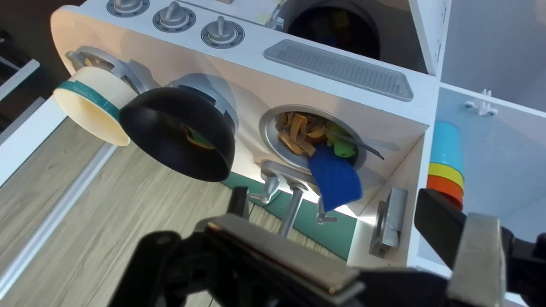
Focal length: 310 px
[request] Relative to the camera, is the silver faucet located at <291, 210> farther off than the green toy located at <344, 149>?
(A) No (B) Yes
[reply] (B) Yes
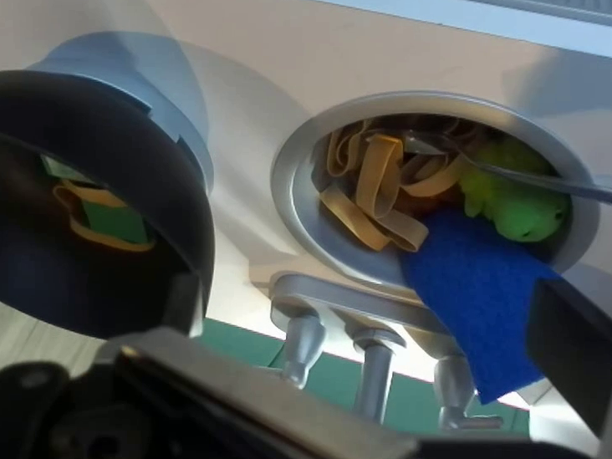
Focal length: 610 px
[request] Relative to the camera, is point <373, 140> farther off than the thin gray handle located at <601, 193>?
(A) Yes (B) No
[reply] (A) Yes
